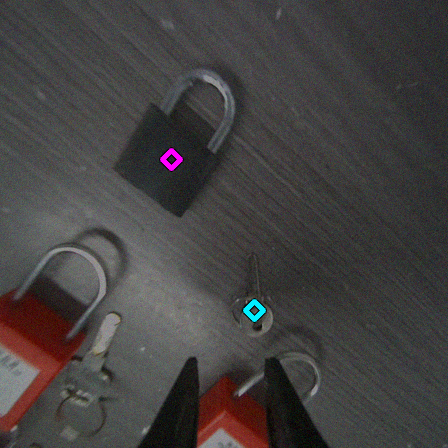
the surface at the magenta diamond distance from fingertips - 8 cm
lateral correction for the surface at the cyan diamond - right
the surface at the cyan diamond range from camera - 13 cm
